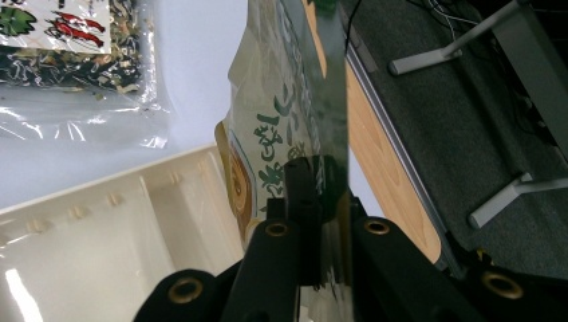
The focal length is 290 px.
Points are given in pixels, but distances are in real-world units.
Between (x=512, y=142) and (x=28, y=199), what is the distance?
1.93 meters

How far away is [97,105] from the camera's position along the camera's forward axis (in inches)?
9.52

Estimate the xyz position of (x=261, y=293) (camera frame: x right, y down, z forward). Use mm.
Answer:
(-4, 24, 52)

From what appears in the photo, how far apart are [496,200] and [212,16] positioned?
1.52 metres

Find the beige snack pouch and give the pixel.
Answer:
(288, 114)

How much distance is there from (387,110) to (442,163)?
35.5cm

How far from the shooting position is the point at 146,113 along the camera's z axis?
0.850 ft

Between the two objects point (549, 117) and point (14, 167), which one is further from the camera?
point (549, 117)

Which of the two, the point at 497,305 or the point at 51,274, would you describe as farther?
the point at 51,274

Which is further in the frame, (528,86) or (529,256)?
(529,256)

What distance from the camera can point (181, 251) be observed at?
0.815ft

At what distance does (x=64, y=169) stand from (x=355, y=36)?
1323 mm

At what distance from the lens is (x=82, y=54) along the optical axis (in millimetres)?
247

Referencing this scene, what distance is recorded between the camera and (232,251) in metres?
0.26

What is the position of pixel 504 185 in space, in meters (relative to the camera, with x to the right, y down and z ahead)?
(1.093, 0.122, 1.432)

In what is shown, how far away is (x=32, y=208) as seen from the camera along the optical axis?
7.29 inches

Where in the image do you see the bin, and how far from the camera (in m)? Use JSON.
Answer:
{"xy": [101, 242], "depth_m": 0.229}

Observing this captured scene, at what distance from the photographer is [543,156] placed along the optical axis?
160.4 centimetres

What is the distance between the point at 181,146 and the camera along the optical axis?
0.27 meters
